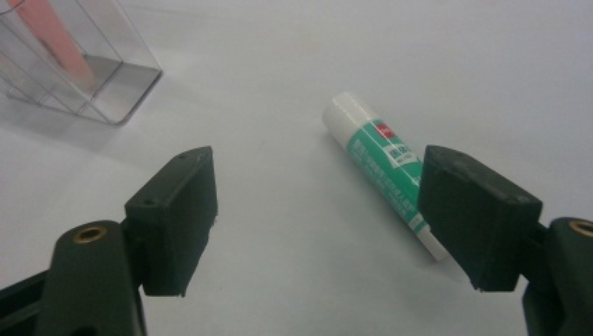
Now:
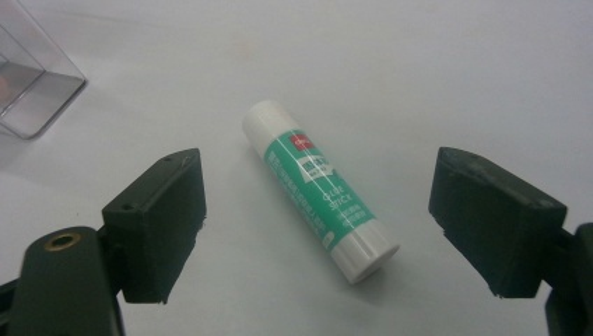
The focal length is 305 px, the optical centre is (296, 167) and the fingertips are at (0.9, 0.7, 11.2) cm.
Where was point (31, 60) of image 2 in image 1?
[111, 51]
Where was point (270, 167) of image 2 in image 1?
[354, 154]
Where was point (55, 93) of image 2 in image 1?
[134, 82]
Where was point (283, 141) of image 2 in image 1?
[368, 130]
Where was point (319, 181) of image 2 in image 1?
[406, 167]
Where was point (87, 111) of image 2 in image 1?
[166, 100]
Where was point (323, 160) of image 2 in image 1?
[407, 148]
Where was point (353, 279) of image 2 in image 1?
[442, 257]
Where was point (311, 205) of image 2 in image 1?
[399, 188]
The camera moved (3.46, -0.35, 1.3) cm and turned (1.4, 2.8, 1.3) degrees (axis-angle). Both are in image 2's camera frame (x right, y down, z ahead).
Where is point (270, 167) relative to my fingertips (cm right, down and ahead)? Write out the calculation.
Match in image 1: (354, 154)
Lens distortion: small
Corrected for the turn = (354, 154) rotated by (-1.4, -2.8, -1.3) degrees = (338, 160)
Shift in x = 338 − 270 = 68 px
Pixels from centre = 338 − 296 = 42 px
Depth = (focal length × move right − pixels from centre × move ahead) / shift = (305 × 3.46 − 42 × 1.3) / 68 = (1055.3 − 54.6) / 68 = 1000.7 / 68 = 14.7 cm
Right of the camera = (x − centre x) × depth / focal length = (270 − 296) × 14.7 / 305 = -1.3 cm
Down from the camera = (y − centre y) × depth / focal length = (167 − 167) × 14.7 / 305 = 0.0 cm
From the fingertips = (right, down, depth) − fingertips = (-1.3, 0.0, 14.7) − (0.9, 0.7, 11.2) = (-2.2, -0.7, 3.5) cm
Between the fingers? no
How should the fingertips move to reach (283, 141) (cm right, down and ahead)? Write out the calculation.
Match in image 1: (368, 130)
Lens distortion: small
Corrected for the turn = (368, 130) rotated by (-1.4, -2.8, -1.3) degrees = (352, 136)
Shift in x = 352 − 283 = 69 px
Pixels from centre = 352 − 296 = 56 px
Depth = (focal length × move right − pixels from centre × move ahead) / shift = (305 × 3.46 − 56 × 1.3) / 69 = (1055.3 − 72.8) / 69 = 982.5 / 69 = 14.2 cm
Right of the camera = (x − centre x) × depth / focal length = (283 − 296) × 14.2 / 305 = -0.6 cm
Down from the camera = (y − centre y) × depth / focal length = (141 − 167) × 14.2 / 305 = -1.2 cm
From the fingertips = (right, down, depth) − fingertips = (-0.6, -1.2, 14.2) − (0.9, 0.7, 11.2) = (-1.5, -1.9, 3.0) cm
Between the fingers? no
